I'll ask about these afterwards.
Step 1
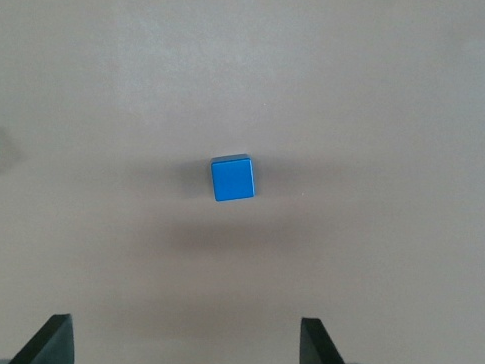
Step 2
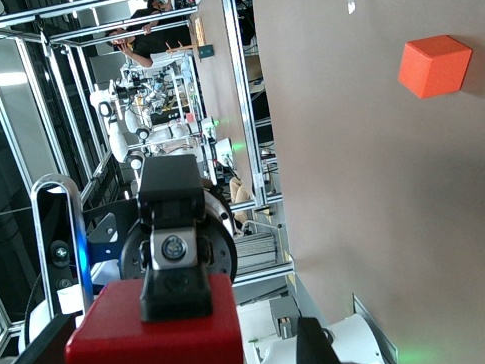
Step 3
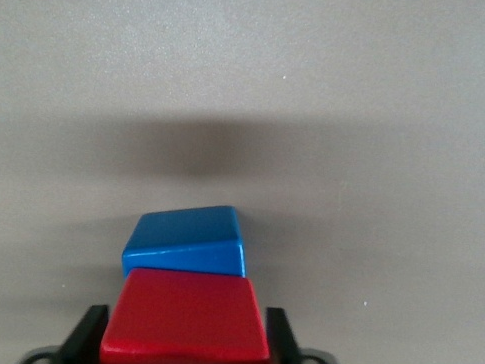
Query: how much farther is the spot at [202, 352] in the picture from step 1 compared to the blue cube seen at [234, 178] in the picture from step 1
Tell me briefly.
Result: 100 millimeters more distance.
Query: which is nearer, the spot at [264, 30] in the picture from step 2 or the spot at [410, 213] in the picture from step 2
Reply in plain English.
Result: Looks like the spot at [410, 213] in the picture from step 2.
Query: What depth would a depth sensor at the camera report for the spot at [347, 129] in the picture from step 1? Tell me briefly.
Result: Around 527 millimeters.
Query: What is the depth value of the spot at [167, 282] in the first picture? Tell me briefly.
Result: About 552 millimeters.
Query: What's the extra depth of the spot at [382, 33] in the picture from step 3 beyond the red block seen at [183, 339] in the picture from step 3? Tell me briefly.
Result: 71 millimeters more distance.
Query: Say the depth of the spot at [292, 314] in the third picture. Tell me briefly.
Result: I'd estimate 219 millimeters.
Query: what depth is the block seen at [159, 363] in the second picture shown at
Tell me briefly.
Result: It's about 111 millimeters away.
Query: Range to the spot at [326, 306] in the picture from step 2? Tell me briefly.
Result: It's 1214 millimeters away.
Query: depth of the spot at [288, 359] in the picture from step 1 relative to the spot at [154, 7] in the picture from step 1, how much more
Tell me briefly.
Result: Just about 114 millimeters.
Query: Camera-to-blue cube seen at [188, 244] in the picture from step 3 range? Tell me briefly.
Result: It's 157 millimeters away.
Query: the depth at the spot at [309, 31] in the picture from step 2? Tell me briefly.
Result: I'd say 860 millimeters.
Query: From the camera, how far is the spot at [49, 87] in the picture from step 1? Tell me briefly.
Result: The depth is 487 millimeters.
